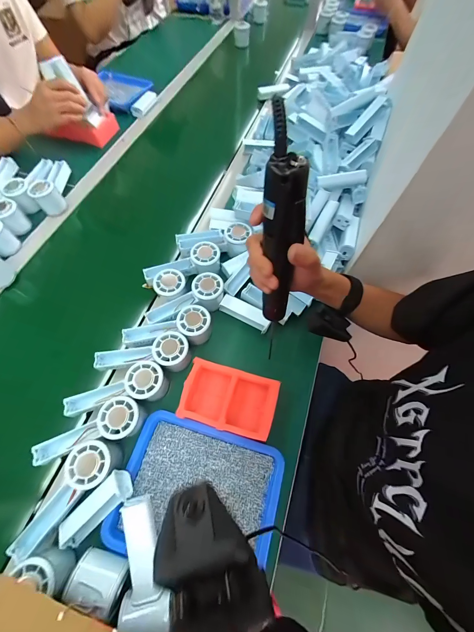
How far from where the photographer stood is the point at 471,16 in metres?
0.655

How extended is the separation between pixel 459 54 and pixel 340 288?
96.9cm

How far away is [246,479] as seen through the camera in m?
0.376

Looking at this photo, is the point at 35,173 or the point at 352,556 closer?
the point at 352,556

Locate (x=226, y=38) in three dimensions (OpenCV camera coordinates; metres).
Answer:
(-0.049, -1.288, 1.190)

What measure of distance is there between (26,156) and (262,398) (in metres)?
1.068

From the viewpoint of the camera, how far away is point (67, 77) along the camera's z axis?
0.638 m

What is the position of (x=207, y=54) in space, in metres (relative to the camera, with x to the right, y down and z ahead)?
(-0.150, -1.343, 1.317)

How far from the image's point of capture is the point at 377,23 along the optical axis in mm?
1154

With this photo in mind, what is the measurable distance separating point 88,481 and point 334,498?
0.360 metres

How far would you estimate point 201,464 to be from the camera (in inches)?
15.28

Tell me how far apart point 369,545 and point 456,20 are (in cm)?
116.6

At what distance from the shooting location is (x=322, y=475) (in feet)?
1.348

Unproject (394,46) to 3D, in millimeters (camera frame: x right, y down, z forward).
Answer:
(733, -1259, 1196)

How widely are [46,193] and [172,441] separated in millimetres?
612

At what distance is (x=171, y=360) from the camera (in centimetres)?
40.6

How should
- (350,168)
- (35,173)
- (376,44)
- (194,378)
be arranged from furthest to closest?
(376,44) > (35,173) > (350,168) > (194,378)

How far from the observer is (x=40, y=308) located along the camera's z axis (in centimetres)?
73.2

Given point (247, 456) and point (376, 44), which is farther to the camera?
point (376, 44)

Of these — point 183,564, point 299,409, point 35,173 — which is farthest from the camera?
point 35,173

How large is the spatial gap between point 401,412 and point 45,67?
41.24 inches

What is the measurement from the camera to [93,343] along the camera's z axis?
831mm

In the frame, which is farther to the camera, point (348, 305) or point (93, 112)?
point (93, 112)
